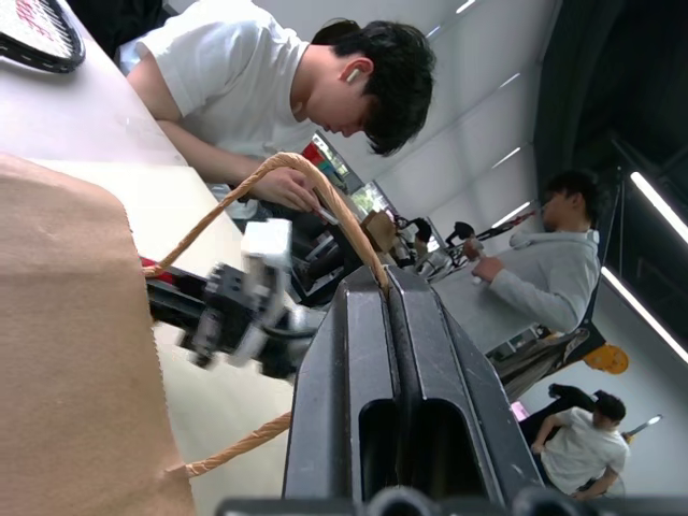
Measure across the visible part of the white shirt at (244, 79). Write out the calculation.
Real size ≈ 28.4 cm
Edges: (183, 117), (305, 42)
Size in pixels = √((305 - 183)² + (117 - 42)²) = 143 px
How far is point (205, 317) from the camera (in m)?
0.253
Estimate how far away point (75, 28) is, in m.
0.574
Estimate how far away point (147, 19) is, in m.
0.837
